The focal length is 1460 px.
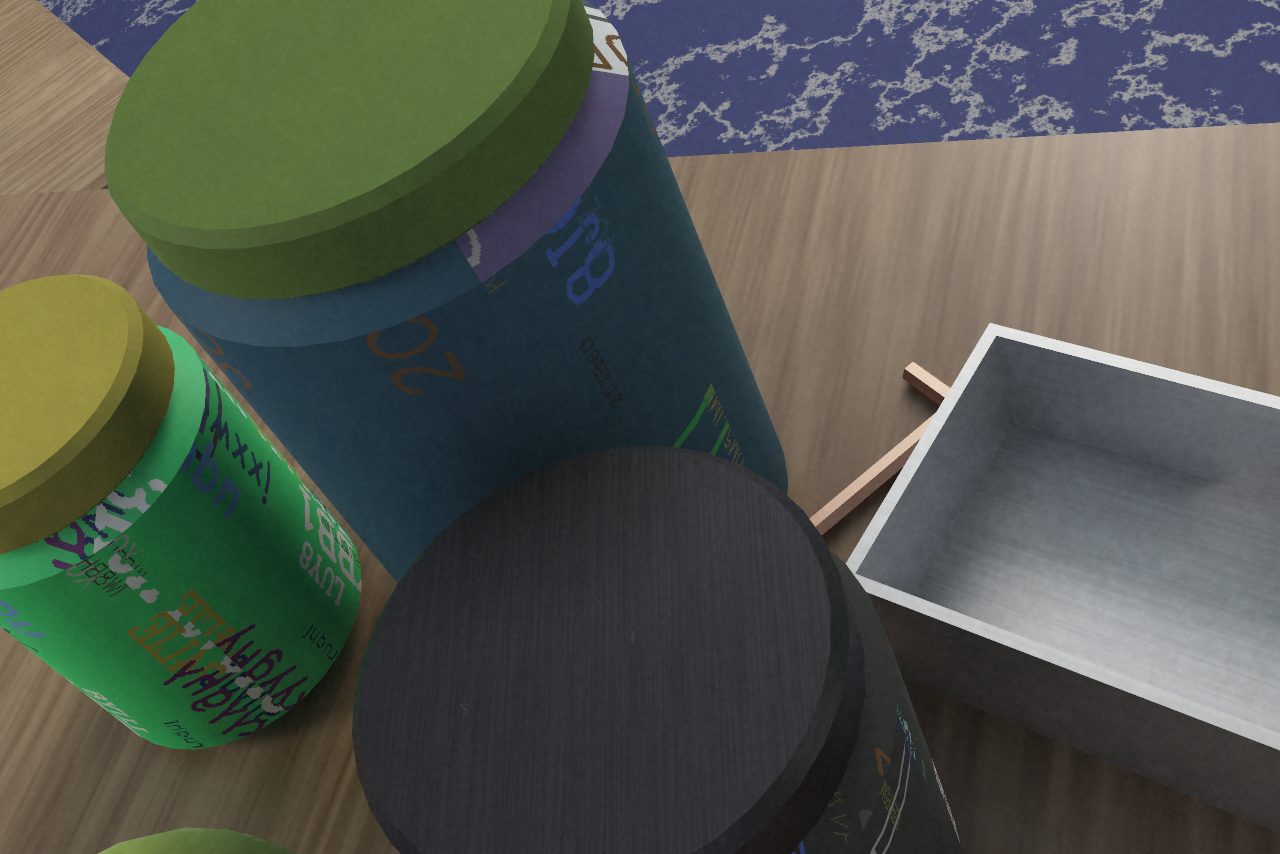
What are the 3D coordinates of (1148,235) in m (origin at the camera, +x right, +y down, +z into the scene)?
(0.117, -0.044, 0.337)

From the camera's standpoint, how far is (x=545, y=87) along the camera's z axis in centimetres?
21.5

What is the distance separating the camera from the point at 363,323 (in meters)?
0.219

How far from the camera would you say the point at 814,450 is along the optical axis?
330 mm

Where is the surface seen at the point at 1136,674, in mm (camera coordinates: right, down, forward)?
(92, 46, 271)

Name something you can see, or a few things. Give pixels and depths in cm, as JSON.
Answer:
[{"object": "hex key", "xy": [886, 462], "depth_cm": 31.6}]

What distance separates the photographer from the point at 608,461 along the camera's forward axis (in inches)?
8.63

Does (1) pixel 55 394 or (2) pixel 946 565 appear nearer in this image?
(1) pixel 55 394

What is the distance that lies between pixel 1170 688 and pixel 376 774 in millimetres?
150

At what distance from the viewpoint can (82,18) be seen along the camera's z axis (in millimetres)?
2185

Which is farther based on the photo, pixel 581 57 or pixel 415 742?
pixel 581 57

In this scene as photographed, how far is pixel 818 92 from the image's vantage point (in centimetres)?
156.5

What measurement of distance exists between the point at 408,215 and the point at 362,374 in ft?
0.096

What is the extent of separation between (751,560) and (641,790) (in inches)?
1.39

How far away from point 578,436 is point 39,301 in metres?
0.120

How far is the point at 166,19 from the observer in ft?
6.902

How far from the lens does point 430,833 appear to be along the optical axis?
0.190 m
